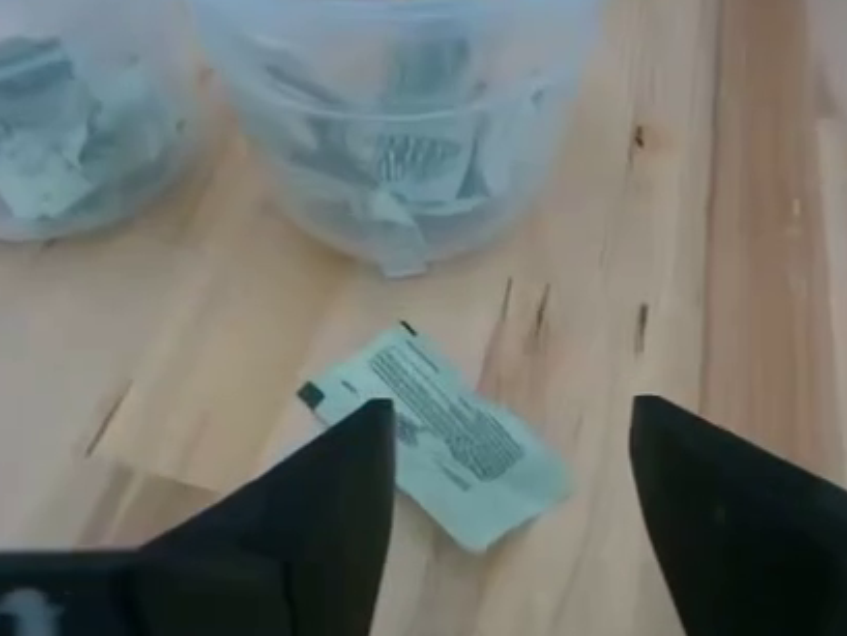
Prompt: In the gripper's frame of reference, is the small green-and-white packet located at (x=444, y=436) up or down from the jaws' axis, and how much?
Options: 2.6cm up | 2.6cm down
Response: 2.6cm down

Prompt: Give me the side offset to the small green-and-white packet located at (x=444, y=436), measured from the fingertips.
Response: 1.4cm left

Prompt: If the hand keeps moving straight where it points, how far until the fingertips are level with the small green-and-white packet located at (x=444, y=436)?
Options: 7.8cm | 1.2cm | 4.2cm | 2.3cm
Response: 4.2cm

